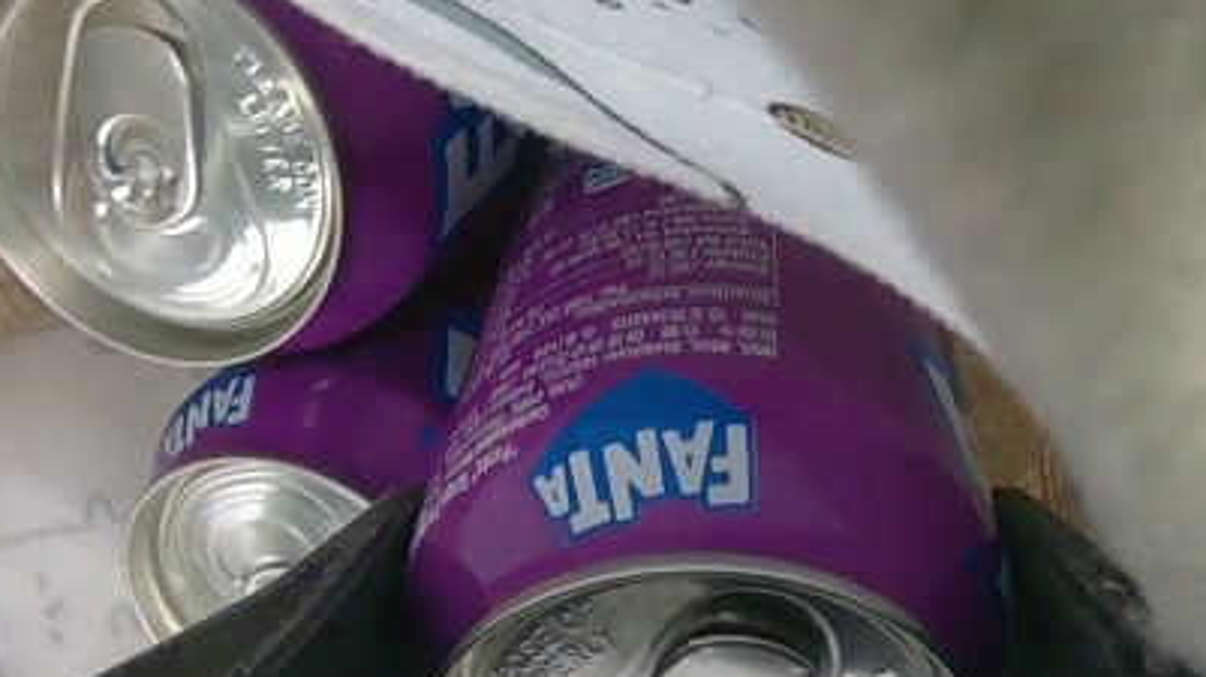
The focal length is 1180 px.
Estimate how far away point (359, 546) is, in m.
0.120
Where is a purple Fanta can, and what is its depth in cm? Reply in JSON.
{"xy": [708, 552], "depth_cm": 9.8}
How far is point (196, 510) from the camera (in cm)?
16.7
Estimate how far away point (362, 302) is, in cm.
15.6
